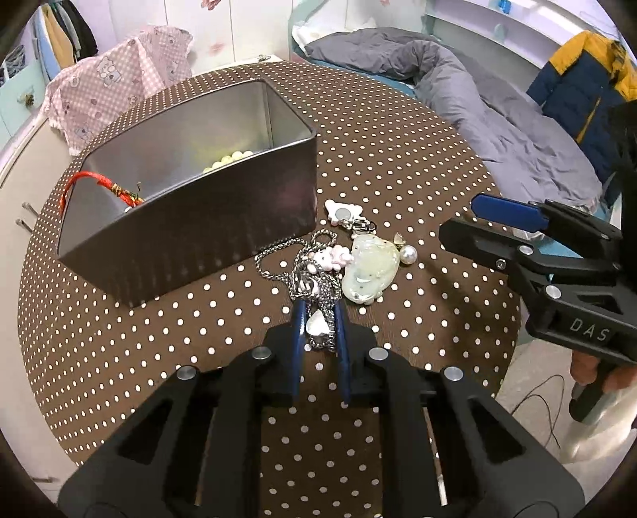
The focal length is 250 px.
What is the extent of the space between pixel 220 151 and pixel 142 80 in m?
0.855

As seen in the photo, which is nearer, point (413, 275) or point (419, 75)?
point (413, 275)

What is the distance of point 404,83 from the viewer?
0.930 meters

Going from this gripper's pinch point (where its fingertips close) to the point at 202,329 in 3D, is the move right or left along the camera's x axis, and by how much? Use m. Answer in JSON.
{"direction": "left", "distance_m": 0.064}

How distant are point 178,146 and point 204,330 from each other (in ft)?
0.427

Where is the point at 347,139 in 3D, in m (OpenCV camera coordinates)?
(0.025, -0.097, 0.208)

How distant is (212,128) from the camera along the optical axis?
0.153 m

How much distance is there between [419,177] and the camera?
0.609ft

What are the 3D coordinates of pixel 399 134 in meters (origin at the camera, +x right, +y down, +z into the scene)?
(0.080, -0.111, 0.219)

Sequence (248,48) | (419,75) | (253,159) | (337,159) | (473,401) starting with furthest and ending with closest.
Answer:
(248,48) → (419,75) → (337,159) → (253,159) → (473,401)

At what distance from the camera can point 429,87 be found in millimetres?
692

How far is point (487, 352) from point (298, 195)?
5.72 inches

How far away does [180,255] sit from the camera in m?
0.111

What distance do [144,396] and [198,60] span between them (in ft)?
5.688

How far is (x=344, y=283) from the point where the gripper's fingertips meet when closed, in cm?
2.0

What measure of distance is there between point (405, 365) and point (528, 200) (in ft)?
2.040

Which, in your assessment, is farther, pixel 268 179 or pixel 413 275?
pixel 413 275

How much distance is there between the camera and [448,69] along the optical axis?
63.4 cm

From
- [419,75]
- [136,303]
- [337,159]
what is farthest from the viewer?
[419,75]

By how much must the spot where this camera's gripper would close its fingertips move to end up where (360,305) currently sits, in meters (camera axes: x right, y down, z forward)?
(0.023, -0.003, 0.000)

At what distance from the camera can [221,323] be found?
0.401ft

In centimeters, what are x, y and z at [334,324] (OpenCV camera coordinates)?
(0.7, 3.7, 11.4)

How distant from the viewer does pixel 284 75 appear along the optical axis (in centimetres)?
29.3

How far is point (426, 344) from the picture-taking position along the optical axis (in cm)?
11.9

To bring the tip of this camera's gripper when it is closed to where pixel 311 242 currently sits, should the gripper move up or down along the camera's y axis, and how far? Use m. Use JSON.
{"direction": "up", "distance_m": 0.037}

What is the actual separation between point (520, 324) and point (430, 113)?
256mm
